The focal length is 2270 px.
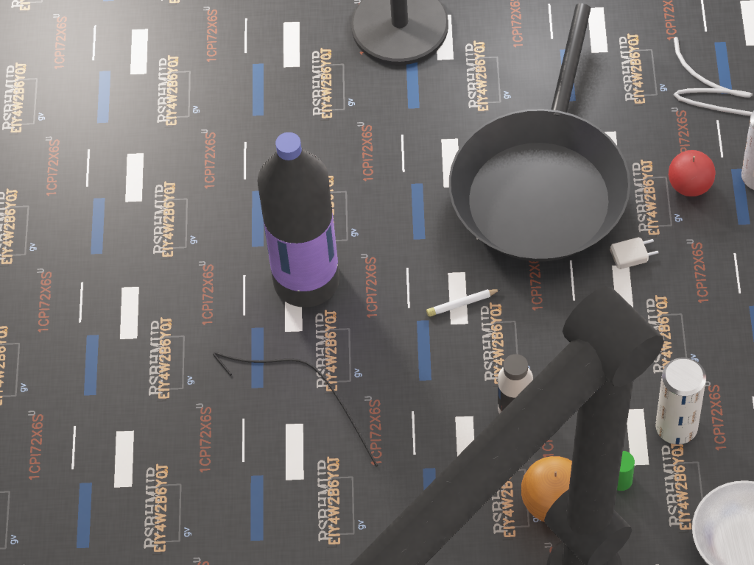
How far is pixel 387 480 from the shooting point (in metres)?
2.83

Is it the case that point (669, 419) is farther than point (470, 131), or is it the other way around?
point (470, 131)

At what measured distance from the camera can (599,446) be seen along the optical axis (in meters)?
2.41

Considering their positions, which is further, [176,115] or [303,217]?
[176,115]

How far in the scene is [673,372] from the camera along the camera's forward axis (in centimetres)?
273.6

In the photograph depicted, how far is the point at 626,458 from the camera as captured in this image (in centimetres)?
277.1

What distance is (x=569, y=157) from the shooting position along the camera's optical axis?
3067 mm

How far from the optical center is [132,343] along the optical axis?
294.7 centimetres

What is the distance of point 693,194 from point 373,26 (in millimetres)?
521

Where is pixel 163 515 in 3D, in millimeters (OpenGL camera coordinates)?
(-266, -289, -2814)

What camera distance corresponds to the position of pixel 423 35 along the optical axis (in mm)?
3174

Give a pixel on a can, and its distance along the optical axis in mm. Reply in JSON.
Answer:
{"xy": [680, 400], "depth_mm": 2734}

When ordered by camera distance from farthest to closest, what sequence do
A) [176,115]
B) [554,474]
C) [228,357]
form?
1. [176,115]
2. [228,357]
3. [554,474]

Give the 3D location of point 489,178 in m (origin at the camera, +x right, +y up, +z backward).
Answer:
(0.151, 0.140, -3.054)

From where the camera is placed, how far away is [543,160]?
120.70 inches

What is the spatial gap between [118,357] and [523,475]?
54.9 cm

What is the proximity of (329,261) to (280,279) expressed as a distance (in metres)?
0.07

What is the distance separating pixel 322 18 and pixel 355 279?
441 millimetres
